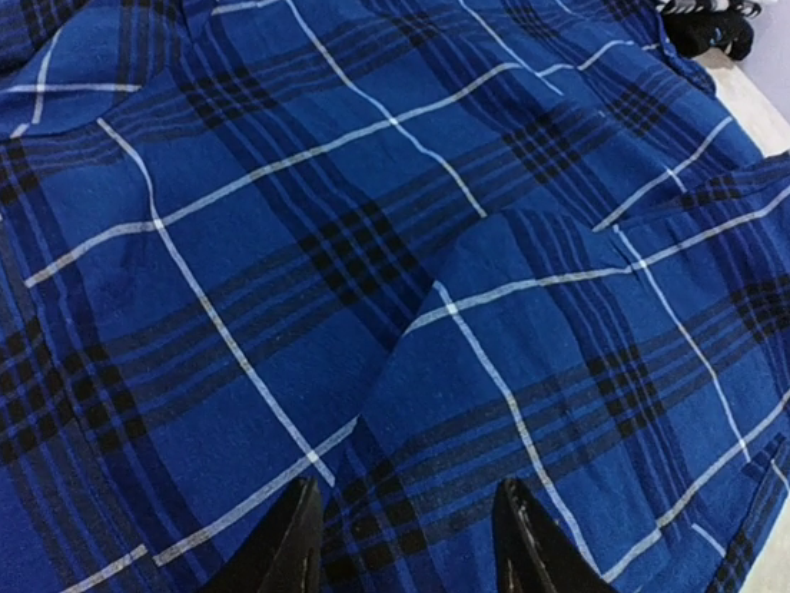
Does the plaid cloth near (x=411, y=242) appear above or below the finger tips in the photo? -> Above.
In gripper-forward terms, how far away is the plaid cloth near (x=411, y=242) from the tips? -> 0.123 metres.
